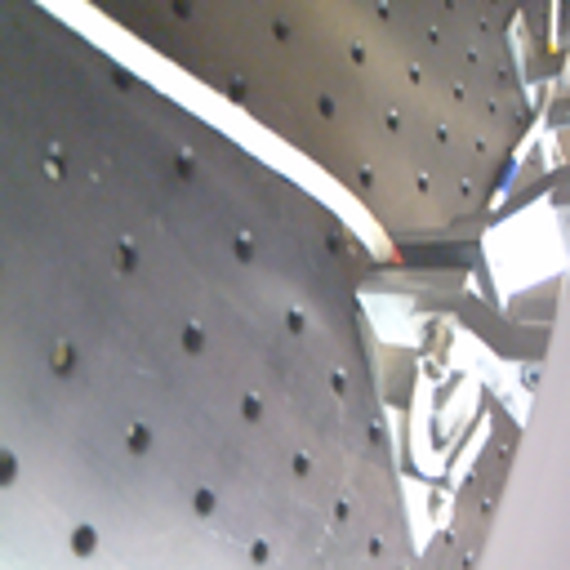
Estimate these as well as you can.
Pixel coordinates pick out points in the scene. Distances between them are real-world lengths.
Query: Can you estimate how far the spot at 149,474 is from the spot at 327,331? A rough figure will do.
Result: 7 centimetres
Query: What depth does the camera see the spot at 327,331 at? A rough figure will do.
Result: 15 centimetres
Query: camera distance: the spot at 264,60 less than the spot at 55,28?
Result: No
